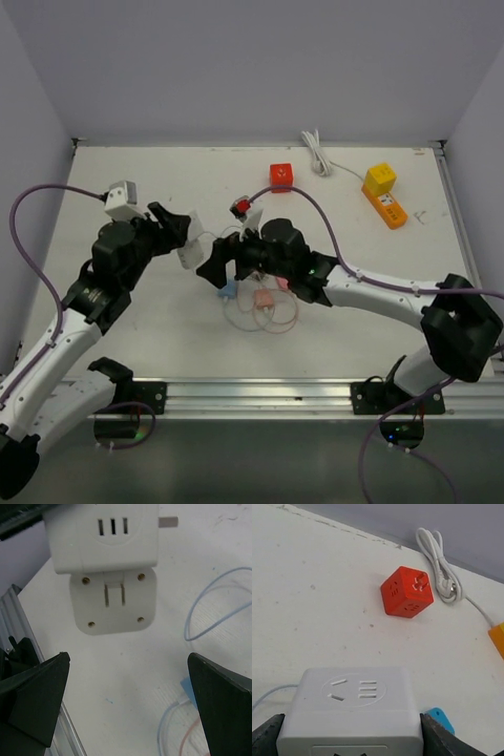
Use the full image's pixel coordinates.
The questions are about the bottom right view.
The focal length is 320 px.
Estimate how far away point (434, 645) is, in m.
0.57
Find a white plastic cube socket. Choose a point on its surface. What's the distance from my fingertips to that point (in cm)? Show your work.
Where the fingertips would meet: at (354, 719), depth ≈ 14.8 cm
White plastic cube socket: at (351, 705), depth ≈ 13.5 cm
Ahead = object depth − fingertip depth = 13.5 − 14.8 = -1.3 cm
Right of the fingertips ≈ 0.0 cm
Down from the fingertips ≈ -0.8 cm
Straight-line distance = √(ahead² + right² + down²) = √((-1.3)² + 0.0² + (-0.8)²) = 1.5 cm
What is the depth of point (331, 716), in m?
0.13
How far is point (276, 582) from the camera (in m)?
0.45
